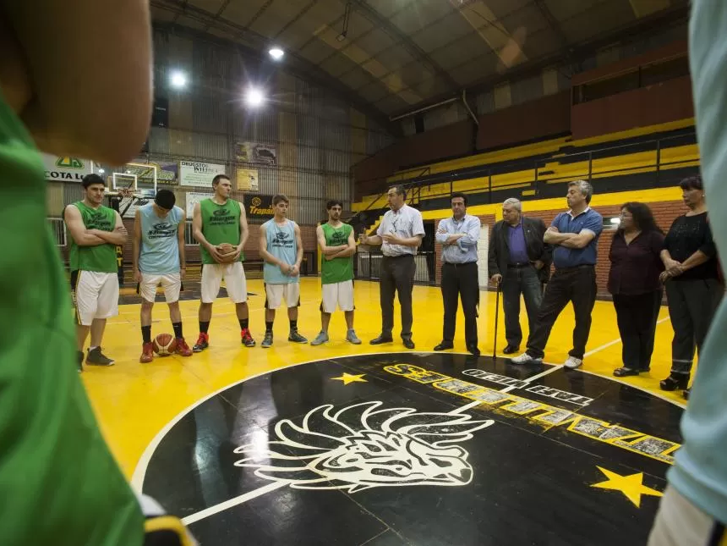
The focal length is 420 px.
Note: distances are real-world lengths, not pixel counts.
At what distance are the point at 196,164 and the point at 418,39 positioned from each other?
10.5 metres

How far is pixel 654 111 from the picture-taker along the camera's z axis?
12291 millimetres

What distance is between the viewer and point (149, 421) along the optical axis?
9.93 feet

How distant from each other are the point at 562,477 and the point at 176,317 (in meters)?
4.21

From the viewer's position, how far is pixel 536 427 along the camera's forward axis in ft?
9.29

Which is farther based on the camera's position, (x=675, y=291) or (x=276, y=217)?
(x=276, y=217)

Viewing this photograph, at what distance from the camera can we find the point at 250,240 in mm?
18807

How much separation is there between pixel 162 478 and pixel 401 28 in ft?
56.0

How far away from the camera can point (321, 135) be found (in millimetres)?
21365

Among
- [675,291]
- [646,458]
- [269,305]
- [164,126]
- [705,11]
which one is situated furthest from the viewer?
[164,126]

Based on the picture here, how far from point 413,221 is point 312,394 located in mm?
2608

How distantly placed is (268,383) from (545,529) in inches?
103

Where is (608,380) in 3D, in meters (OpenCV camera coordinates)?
(2.33, 1.02, 3.87)

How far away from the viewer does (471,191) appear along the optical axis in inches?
616

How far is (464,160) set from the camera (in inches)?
738

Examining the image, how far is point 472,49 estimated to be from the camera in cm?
1577

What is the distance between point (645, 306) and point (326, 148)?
19354 millimetres

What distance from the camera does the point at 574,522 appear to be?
186cm

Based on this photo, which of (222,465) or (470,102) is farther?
(470,102)

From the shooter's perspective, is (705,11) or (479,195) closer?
(705,11)

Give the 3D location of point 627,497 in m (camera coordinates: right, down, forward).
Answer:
(1.32, 1.11, 2.02)

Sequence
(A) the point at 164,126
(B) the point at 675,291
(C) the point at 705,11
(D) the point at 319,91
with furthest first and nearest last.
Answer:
(D) the point at 319,91
(A) the point at 164,126
(B) the point at 675,291
(C) the point at 705,11

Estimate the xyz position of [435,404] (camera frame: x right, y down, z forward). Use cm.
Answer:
(58, 104, 329)
